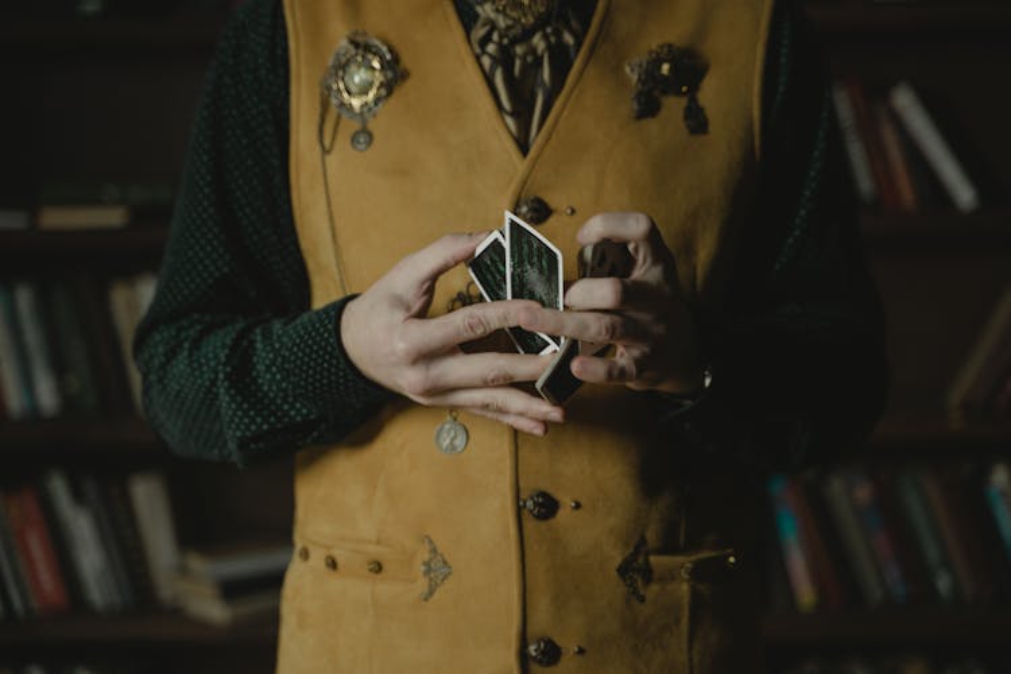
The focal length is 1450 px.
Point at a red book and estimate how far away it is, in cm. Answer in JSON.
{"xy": [872, 144], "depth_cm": 188.2}
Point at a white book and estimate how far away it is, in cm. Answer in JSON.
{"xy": [77, 539], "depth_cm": 188.0}
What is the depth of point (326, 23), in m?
1.271
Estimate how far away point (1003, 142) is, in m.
2.019
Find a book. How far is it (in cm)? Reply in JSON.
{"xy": [155, 531], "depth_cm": 192.1}
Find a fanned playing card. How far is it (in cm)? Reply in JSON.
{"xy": [526, 274], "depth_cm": 113.8}
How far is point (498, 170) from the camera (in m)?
1.227
